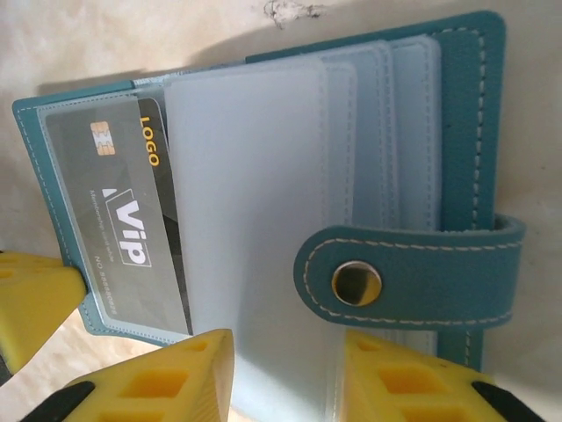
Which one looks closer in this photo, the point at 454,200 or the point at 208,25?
the point at 454,200

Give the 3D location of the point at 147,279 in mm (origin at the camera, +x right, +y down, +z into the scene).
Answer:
(-49, 24, 127)

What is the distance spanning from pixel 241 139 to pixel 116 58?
0.217ft

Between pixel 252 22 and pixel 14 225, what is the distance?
165 mm

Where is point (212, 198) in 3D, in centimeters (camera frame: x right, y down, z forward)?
(-1.9, -0.4, 9.3)

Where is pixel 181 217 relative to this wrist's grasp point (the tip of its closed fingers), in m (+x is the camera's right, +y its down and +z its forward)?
(-0.031, -0.034, 0.011)

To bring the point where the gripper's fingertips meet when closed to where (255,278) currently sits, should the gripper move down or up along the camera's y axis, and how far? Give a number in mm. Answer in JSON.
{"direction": "up", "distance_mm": 19}

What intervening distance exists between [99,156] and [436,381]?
0.390 feet

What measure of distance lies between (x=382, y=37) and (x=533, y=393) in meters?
0.095

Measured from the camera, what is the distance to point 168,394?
0.071m

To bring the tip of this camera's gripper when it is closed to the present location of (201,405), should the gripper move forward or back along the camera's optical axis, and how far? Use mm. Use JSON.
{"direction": "back", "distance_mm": 32}

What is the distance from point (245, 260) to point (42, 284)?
0.301 ft

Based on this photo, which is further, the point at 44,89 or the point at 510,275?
the point at 44,89

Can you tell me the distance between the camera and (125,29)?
0.111 meters

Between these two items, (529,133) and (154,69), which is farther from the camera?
(154,69)

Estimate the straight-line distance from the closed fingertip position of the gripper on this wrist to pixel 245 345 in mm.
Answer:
14

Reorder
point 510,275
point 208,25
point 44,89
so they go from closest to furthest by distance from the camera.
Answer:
point 510,275 → point 208,25 → point 44,89

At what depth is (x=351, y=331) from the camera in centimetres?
8.5

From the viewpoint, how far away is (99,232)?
0.430ft

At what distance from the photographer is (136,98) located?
10.5cm

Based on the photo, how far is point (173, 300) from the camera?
124 millimetres

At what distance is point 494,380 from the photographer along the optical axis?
3.55 inches

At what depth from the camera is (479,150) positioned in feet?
0.228

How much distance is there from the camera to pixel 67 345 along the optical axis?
18.8 centimetres

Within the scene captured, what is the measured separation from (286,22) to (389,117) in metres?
0.039

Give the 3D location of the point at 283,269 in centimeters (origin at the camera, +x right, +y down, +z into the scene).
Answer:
(0.1, 1.4, 8.6)

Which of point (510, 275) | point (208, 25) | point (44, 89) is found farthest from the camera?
point (44, 89)
